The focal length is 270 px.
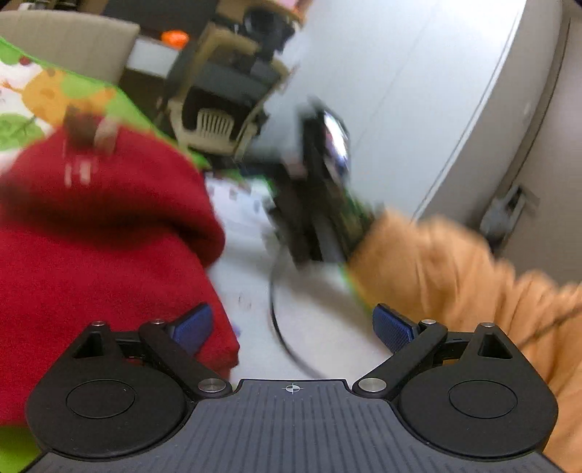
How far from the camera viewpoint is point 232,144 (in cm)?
118.9

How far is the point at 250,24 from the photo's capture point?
0.806 meters

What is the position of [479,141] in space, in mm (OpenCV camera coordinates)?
(616, -327, 695)

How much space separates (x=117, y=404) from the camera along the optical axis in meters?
0.044

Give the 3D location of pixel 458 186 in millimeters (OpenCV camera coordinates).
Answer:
(565, -185, 786)

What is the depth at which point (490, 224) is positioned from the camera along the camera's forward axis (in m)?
0.942

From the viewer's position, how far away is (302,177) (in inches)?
11.32

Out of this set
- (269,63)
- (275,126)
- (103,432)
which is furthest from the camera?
(275,126)

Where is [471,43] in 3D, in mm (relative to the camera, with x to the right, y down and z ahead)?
(628, -688, 599)

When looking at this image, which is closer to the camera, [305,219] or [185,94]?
[305,219]

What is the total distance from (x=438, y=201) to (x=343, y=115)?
0.563m

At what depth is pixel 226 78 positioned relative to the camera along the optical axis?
97.5 cm

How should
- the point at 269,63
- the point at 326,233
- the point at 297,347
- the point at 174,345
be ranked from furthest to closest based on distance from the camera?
the point at 269,63
the point at 326,233
the point at 297,347
the point at 174,345

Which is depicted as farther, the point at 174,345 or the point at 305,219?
the point at 305,219

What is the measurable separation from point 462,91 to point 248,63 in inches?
32.57

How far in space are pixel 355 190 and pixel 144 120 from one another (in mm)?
767

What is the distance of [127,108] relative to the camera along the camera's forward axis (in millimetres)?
585

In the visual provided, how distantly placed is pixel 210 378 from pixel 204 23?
1874 mm

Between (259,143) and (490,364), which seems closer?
(490,364)

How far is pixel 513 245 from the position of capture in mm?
888

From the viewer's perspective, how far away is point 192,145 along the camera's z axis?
1.027 m

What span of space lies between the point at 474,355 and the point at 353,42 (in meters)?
1.424

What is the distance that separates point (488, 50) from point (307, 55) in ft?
3.456
